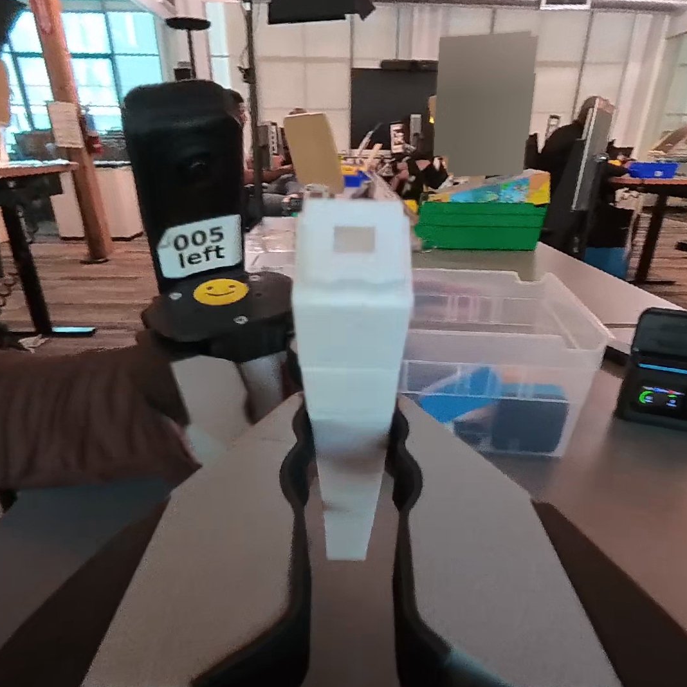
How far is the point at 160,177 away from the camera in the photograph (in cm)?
22.7

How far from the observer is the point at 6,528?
0.316 metres

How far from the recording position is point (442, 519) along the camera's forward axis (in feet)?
0.281

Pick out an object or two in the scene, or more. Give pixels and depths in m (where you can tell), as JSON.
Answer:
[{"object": "clear bin", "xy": [504, 351]}, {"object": "block", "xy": [350, 338], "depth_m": 0.089}]

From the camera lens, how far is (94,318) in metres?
3.397

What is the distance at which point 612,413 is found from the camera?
1.556 ft

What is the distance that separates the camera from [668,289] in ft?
13.537

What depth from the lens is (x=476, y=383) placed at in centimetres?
38.4

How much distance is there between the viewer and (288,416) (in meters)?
0.119
